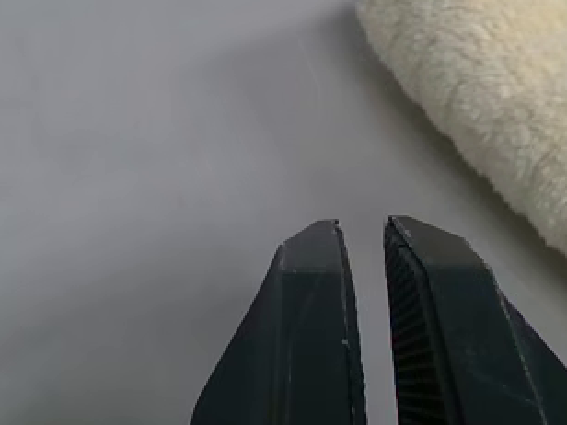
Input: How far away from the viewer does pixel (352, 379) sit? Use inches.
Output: Looks like 2.6 in.
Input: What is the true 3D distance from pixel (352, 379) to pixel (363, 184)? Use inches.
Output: ~3.9 in
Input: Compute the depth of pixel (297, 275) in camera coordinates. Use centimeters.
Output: It's 8.0 cm away.
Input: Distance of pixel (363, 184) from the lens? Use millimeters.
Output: Roughly 163 mm from the viewpoint.
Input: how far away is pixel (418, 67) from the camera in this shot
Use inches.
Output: Roughly 5.9 in from the viewpoint.
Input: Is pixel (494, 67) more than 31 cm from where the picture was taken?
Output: no
